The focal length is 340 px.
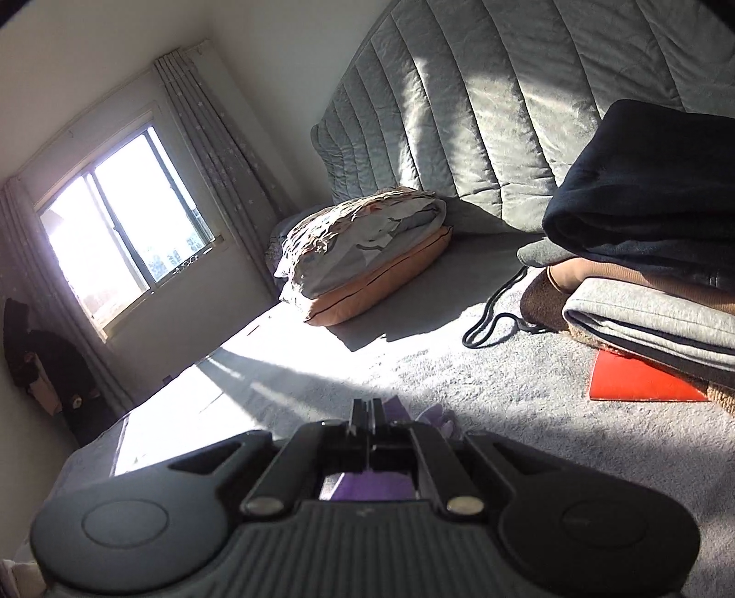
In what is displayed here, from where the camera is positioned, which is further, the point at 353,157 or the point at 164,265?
the point at 164,265

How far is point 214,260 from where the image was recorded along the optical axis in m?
2.376

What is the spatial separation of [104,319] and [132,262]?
1.689ft

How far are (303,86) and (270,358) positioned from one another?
1.312 m

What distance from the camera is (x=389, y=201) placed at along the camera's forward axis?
2.514 ft

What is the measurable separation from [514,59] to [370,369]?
595mm

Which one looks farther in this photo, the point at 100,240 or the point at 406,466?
the point at 100,240

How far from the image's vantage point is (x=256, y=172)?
2305 mm

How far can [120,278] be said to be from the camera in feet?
7.305

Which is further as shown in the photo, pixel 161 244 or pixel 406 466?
pixel 161 244

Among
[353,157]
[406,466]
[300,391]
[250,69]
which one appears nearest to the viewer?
[406,466]

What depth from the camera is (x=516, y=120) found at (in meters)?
0.489

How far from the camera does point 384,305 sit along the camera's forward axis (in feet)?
2.532

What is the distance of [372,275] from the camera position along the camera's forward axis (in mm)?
747

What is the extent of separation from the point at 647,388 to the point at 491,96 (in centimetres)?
56.0

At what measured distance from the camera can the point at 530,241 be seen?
1.916ft

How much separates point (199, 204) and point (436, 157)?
217.0cm

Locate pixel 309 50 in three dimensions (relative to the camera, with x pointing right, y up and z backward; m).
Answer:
(-0.234, 1.133, -1.081)

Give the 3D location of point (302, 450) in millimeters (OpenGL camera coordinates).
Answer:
(-15, -29, -74)

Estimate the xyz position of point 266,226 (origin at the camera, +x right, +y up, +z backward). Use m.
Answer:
(-0.731, 0.712, -2.383)

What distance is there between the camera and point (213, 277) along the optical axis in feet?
7.837

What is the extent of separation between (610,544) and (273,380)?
75.8 cm

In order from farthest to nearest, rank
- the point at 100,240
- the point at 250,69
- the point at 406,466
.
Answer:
the point at 100,240 → the point at 250,69 → the point at 406,466
